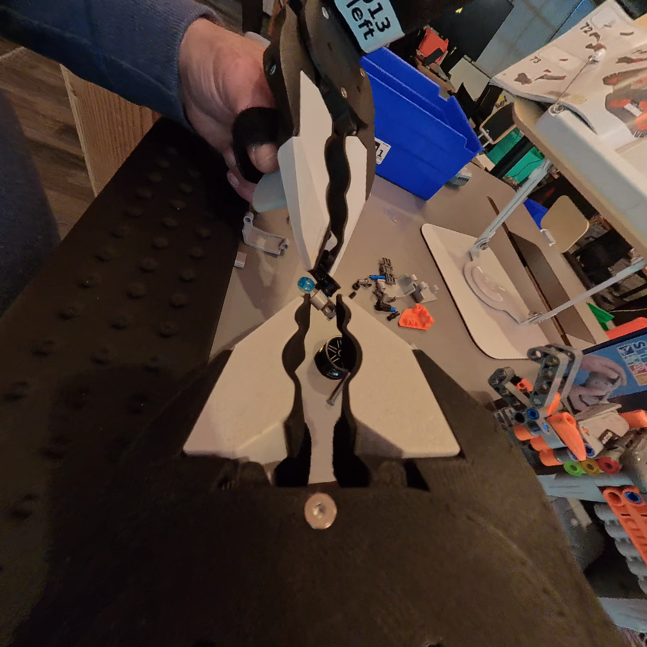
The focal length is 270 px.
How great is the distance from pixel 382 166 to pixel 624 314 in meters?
2.46

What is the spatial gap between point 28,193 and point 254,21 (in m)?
2.21

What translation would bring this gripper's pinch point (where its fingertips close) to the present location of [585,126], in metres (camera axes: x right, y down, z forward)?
(0.248, -0.173, 0.106)

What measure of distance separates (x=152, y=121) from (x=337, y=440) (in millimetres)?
731

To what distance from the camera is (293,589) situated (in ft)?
0.13

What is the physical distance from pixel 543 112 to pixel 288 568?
449mm

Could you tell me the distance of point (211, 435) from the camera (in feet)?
0.22

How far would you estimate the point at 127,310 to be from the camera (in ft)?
0.52

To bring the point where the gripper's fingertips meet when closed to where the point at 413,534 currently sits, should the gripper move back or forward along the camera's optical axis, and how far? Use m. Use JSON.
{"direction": "back", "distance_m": 0.106}

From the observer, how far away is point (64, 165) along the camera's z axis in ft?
4.46

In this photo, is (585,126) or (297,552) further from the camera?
(585,126)

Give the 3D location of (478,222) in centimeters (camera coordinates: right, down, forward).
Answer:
(30.2, -19.7, 52.8)

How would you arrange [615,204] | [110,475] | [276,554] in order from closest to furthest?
[276,554], [110,475], [615,204]

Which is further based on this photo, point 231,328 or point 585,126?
point 585,126

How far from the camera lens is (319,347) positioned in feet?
0.75

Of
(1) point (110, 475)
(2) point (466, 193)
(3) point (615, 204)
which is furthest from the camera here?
(2) point (466, 193)

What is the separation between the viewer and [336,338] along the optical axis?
21.6cm

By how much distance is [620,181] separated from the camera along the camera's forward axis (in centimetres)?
23.8

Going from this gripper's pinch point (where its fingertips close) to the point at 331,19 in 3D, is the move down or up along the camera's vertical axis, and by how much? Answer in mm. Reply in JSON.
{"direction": "up", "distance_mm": 168}

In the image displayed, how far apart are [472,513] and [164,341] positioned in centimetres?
16.4

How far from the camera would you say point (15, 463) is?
111 millimetres

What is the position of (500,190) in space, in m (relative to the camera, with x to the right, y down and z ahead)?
(0.465, -0.349, 0.713)

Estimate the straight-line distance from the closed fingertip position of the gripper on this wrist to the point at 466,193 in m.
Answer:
0.59

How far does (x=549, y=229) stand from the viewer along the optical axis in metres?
1.88

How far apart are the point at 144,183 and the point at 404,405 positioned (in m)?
0.25

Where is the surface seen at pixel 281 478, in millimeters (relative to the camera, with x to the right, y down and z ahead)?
(-26, 95, 167)

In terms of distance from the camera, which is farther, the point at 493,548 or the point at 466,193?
the point at 466,193
